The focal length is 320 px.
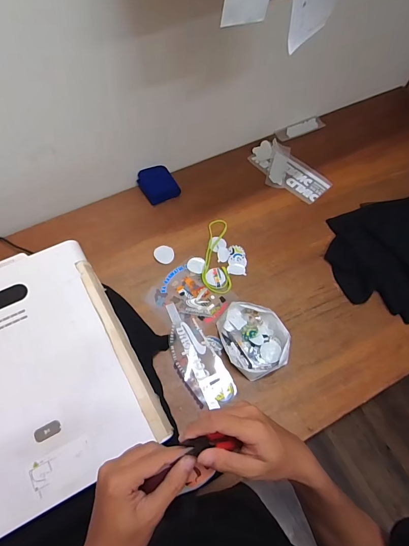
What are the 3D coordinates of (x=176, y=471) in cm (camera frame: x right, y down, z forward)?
(-2.6, 18.8, 27.8)

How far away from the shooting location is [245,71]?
3.362 feet

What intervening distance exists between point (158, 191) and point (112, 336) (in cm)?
55.9

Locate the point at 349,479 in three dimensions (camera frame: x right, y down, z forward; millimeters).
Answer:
(661, 945, 1398)

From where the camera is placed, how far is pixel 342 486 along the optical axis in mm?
1403

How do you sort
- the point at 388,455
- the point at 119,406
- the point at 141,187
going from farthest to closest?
1. the point at 388,455
2. the point at 141,187
3. the point at 119,406

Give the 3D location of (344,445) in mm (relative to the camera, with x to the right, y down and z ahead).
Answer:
(656, 814, 1461)

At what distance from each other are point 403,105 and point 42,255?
130.5cm

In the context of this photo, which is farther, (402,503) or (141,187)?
(402,503)

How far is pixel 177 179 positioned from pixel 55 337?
677 mm

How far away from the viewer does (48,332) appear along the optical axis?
627mm

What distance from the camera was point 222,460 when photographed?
0.924 feet

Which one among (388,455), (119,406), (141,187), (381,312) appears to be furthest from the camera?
(388,455)

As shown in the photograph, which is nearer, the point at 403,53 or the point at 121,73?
the point at 121,73

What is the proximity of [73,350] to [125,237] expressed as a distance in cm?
45.0

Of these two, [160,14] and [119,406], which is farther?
[160,14]

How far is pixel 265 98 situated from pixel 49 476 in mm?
1217

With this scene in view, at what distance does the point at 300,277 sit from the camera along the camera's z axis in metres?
0.947

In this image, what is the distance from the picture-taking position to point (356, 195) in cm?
112.3

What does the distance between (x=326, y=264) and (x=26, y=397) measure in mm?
859

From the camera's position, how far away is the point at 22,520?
463 millimetres

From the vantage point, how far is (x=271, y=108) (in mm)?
1180

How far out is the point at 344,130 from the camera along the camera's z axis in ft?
4.604
